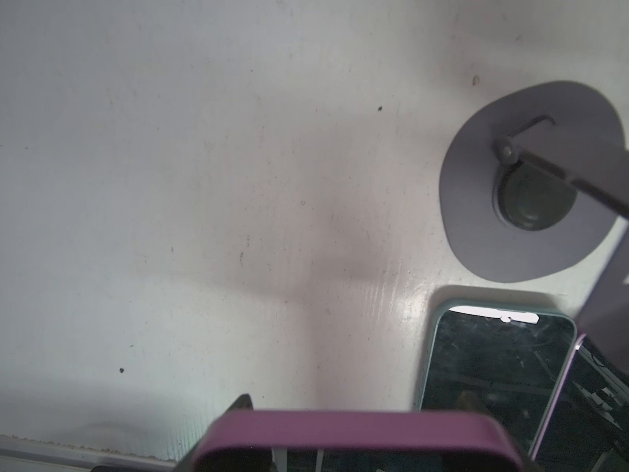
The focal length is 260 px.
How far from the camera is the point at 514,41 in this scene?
0.361 ft

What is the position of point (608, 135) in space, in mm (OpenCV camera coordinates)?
(135, -44, 111)

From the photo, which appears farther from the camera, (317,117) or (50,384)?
(50,384)

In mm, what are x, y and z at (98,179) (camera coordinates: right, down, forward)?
(-112, -27, 154)

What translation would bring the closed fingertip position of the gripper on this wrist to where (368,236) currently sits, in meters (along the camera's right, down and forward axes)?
(0.020, -0.055, 0.046)

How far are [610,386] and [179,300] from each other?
25.8cm

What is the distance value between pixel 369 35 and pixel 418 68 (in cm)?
2.5

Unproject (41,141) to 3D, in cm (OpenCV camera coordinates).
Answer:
(-13.8, -4.4, 15.4)

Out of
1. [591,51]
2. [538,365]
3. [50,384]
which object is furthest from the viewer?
[50,384]

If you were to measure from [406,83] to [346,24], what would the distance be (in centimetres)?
3.5

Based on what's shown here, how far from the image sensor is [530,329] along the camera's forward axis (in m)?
0.132

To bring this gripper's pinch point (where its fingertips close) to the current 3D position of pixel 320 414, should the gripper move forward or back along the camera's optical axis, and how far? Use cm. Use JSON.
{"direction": "back", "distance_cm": 3.3}

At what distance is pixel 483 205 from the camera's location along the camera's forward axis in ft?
0.406

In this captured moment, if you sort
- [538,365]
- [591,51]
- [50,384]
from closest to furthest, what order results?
[591,51] < [538,365] < [50,384]

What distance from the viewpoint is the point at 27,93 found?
5.89 inches

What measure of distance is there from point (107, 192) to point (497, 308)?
217 mm

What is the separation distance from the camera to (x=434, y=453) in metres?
0.052

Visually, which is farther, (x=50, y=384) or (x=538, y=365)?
(x=50, y=384)

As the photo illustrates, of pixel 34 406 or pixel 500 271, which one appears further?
pixel 34 406

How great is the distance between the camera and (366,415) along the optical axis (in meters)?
0.057

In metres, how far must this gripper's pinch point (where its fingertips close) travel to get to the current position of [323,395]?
0.082

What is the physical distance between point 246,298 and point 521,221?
150mm

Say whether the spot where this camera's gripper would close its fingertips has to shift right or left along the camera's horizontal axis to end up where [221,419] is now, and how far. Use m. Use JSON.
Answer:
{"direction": "left", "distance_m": 0.030}

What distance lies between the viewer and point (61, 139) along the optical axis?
0.152 metres

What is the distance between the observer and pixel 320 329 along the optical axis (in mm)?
154

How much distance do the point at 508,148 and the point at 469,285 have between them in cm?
6.6

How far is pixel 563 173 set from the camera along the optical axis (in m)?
0.082
